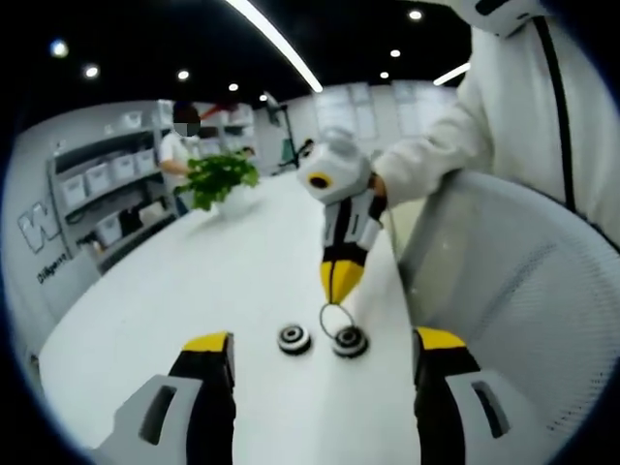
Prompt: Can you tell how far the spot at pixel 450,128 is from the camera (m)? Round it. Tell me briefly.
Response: The spot at pixel 450,128 sits about 0.23 m away.

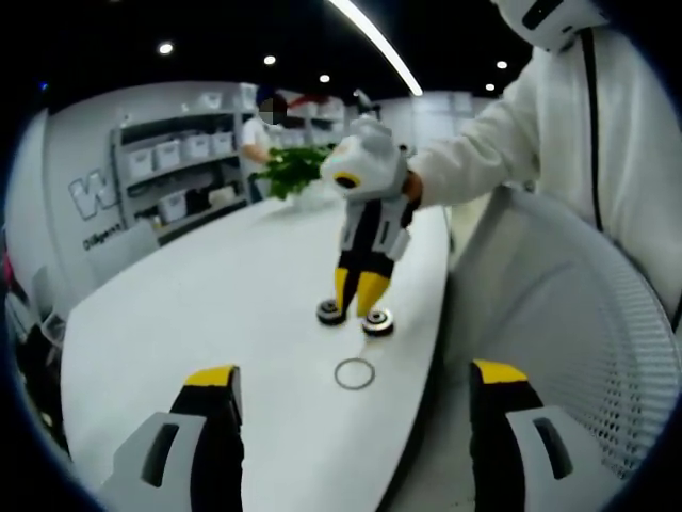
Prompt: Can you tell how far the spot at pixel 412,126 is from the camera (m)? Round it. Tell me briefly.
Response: The spot at pixel 412,126 sits about 4.41 m away.

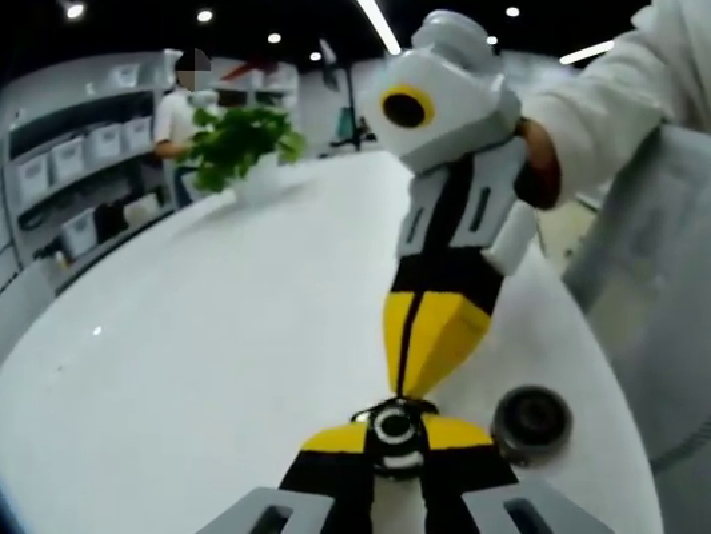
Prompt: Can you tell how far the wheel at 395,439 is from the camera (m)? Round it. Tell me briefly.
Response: The wheel at 395,439 sits about 0.11 m away.

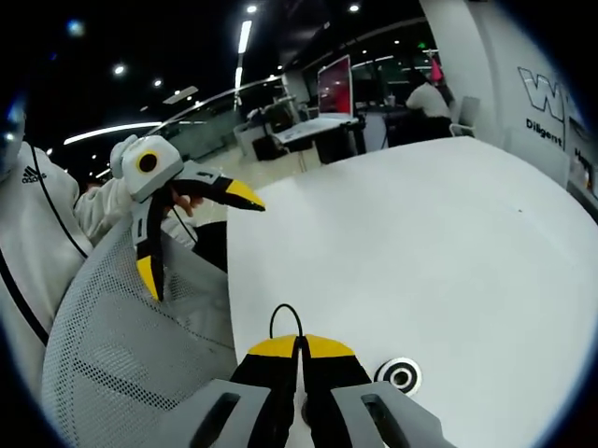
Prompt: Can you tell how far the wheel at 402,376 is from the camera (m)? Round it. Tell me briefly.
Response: The wheel at 402,376 sits about 0.12 m away.

